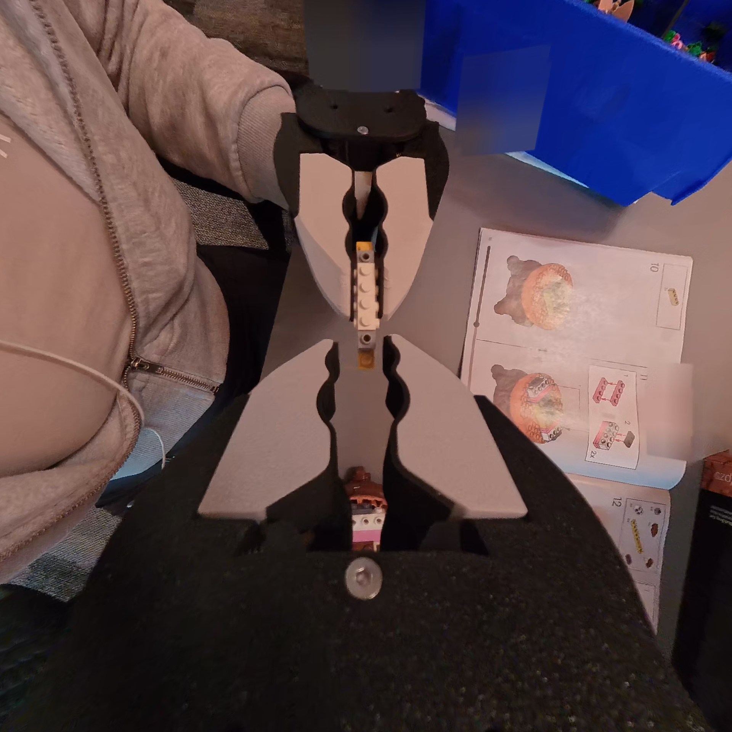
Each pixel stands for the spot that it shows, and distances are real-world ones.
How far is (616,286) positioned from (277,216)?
41.7 cm

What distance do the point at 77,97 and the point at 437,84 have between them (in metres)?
0.25

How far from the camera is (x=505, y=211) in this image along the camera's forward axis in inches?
10.57

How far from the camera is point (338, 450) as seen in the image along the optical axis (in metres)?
0.26

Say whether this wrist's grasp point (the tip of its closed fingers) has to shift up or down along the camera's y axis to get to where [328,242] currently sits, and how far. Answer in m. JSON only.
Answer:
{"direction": "up", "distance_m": 0.046}

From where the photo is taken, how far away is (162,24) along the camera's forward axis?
0.24 metres

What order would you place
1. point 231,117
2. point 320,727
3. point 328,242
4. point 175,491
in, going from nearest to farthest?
point 320,727
point 175,491
point 328,242
point 231,117

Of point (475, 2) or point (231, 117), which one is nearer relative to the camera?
point (475, 2)

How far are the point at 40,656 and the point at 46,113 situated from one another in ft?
1.33

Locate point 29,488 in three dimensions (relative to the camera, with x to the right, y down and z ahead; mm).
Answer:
(-184, 67, 169)

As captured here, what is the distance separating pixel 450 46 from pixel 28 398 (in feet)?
1.13

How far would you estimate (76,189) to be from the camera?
0.18 meters

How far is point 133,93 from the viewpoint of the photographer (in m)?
0.26

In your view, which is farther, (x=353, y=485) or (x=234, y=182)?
(x=234, y=182)

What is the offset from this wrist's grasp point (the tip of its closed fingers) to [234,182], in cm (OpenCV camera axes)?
(-11.7, -15.6, 13.5)

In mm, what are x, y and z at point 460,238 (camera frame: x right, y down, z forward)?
(83, -111, 269)

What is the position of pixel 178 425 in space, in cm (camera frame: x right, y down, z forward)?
(-18.3, 5.8, 30.0)

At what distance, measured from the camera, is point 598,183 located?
9.87 inches

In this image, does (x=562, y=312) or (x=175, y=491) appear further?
(x=562, y=312)

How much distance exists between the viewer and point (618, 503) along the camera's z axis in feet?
0.81

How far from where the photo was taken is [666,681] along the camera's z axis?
43 mm

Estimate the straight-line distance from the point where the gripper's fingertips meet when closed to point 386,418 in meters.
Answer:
0.13

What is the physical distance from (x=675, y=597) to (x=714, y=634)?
27 mm

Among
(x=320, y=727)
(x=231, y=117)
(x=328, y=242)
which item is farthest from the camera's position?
(x=231, y=117)

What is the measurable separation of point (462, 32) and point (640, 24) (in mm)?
201

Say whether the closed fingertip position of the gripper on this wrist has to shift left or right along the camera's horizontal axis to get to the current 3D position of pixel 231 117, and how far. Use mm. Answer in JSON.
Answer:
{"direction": "left", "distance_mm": 103}

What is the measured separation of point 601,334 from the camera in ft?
0.84
